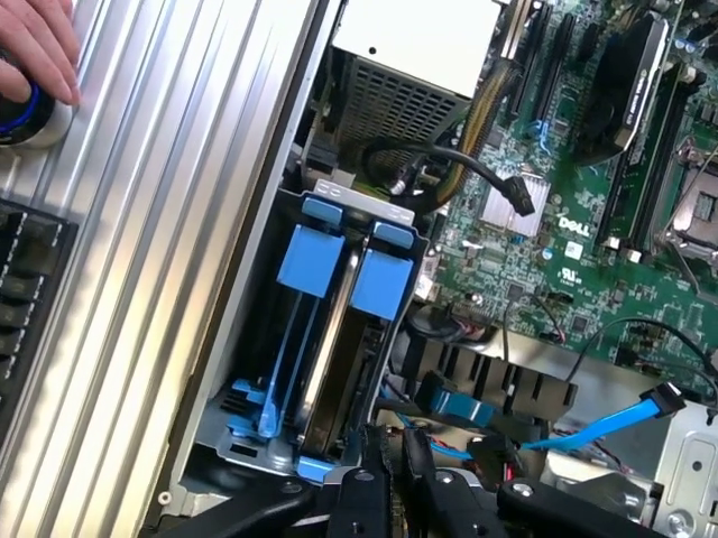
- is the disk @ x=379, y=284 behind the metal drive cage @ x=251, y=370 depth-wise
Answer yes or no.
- No
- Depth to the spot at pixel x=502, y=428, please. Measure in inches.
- 10.2 in
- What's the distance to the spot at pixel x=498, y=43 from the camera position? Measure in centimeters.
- 33.3 cm
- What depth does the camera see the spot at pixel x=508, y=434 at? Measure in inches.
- 10.2 in
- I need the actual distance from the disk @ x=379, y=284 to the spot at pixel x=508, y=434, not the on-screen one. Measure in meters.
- 0.138 m
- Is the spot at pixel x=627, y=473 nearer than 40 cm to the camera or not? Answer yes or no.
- Yes
